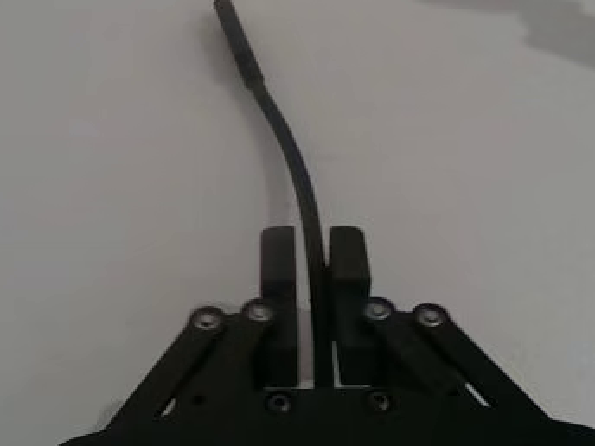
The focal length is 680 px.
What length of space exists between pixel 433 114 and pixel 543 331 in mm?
81

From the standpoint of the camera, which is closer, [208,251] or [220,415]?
[220,415]

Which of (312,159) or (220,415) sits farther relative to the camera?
(312,159)

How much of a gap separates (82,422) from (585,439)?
0.426 ft

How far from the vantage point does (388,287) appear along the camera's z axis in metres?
0.197

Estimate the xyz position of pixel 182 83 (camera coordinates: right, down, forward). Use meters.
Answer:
(-0.041, -0.049, 0.239)

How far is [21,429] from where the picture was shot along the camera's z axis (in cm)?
18.3

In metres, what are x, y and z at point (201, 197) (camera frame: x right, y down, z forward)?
(-0.031, -0.008, 0.217)

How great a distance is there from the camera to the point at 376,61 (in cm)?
24.2

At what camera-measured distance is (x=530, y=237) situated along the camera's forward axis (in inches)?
8.05

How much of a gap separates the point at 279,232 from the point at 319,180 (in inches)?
2.04

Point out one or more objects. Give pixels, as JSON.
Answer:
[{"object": "data cable", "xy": [293, 156]}]

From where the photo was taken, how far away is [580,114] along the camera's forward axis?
0.228 metres

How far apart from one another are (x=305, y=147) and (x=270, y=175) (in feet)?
0.051

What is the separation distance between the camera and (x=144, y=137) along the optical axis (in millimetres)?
228

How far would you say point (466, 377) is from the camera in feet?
0.440

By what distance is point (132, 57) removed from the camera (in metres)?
0.246
